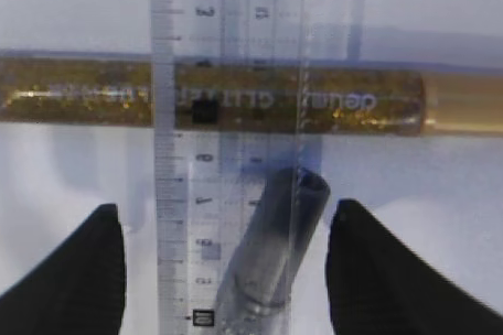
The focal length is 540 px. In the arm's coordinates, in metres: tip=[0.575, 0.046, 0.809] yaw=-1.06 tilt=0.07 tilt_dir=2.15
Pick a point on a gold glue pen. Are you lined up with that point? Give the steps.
Gold glue pen: at (205, 94)
Spot straight below the gripper: (223, 217)
Offset right in the picture ≈ -0.004 m
Offset up in the picture ≈ 0.030 m
Picture right, in the arm's axes = (cos(yaw), sin(yaw)) = (cos(-1.06), sin(-1.06)) = (0.489, -0.872)
Picture up, in the arm's axes = (-sin(yaw), cos(yaw)) = (0.872, 0.489)
Move = offset right × picture right + offset up × picture up = -0.004 × (0.489, -0.872) + 0.030 × (0.872, 0.489) = (0.024, 0.018) m
New position = tip + move = (0.575, 0.046) + (0.024, 0.018) = (0.599, 0.064) m
Length of the move = √(0.024² + 0.018²) = 0.030 m
Lined up (within 0.02 m)? 0.030 ≥ 0.02, so no
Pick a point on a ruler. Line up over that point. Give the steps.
Ruler: at (237, 25)
Spot straight below the gripper: (223, 217)
Offset right in the picture ≈ 0.002 m
Offset up in the picture ≈ 0.044 m
Picture right, in the arm's axes = (cos(yaw), sin(yaw)) = (cos(-1.06), sin(-1.06)) = (0.489, -0.872)
Picture up, in the arm's axes = (-sin(yaw), cos(yaw)) = (0.872, 0.489)
Move = offset right × picture right + offset up × picture up = 0.002 × (0.489, -0.872) + 0.044 × (0.872, 0.489) = (0.039, 0.020) m
New position = tip + move = (0.575, 0.046) + (0.039, 0.020) = (0.614, 0.066) m
Length of the move = √(0.039² + 0.020²) = 0.044 m
Lined up before moving (within 0.02 m)? 0.044 ≥ 0.02, so no
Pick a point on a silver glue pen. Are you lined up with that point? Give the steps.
Silver glue pen: at (265, 273)
Spot straight below the gripper: (223, 217)
Offset right in the picture ≈ 0.010 m
Offset up in the picture ≈ -0.013 m
Picture right, in the arm's axes = (cos(yaw), sin(yaw)) = (cos(-1.06), sin(-1.06)) = (0.489, -0.872)
Picture up, in the arm's axes = (-sin(yaw), cos(yaw)) = (0.872, 0.489)
Move = offset right × picture right + offset up × picture up = 0.010 × (0.489, -0.872) + (-0.013) × (0.872, 0.489) = (-0.006, -0.015) m
New position = tip + move = (0.575, 0.046) + (-0.006, -0.015) = (0.569, 0.031) m
Length of the move = √((-0.006)² + (-0.015)²) = 0.016 m
Lined up (within 0.02 m)? 0.016 < 0.02, so yes
